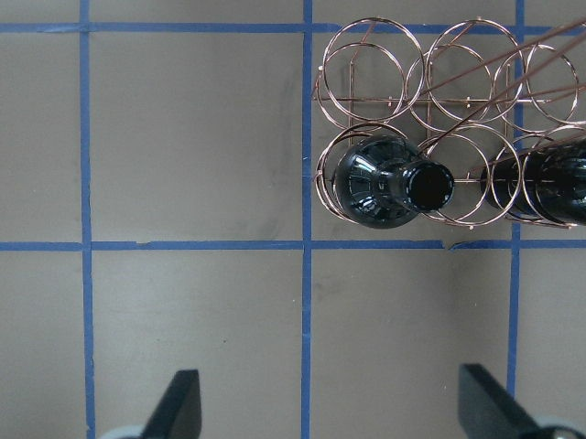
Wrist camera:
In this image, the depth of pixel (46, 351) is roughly 476mm.
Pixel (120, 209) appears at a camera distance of 469mm.
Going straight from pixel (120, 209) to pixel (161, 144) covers 86mm.
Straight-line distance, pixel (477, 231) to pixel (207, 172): 311mm.
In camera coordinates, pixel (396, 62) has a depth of 434mm.
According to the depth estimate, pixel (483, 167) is 471mm from the camera.
